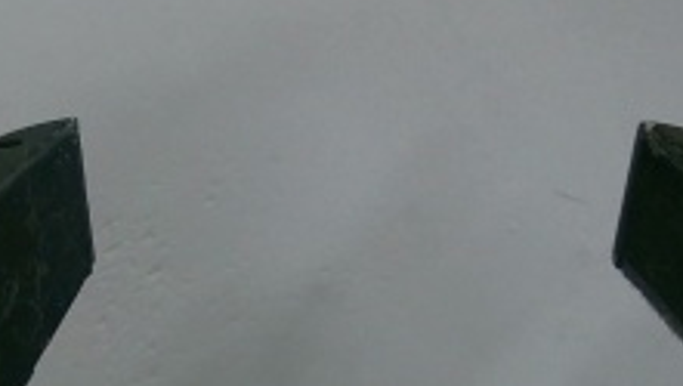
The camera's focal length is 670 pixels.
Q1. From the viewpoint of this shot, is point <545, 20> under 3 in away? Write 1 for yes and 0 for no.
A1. 0

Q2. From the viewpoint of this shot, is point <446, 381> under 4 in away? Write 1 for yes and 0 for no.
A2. 0

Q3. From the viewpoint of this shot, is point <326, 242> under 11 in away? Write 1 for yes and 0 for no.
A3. 1

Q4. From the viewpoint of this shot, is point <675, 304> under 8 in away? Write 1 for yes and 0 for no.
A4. 1

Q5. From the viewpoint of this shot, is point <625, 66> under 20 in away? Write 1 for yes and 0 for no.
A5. 1

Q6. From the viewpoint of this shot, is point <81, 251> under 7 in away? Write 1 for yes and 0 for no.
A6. 1

